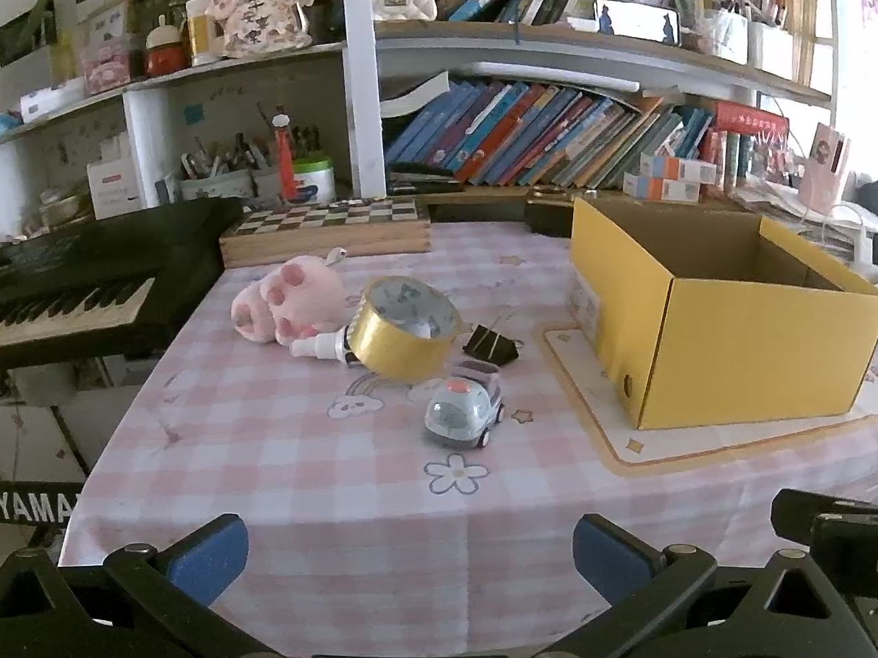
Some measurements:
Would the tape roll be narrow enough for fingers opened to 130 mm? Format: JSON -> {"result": true}
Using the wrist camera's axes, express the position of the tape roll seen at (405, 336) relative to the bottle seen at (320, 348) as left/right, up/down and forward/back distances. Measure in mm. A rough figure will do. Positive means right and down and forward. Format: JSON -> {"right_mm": 72, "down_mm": -3, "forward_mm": -56}
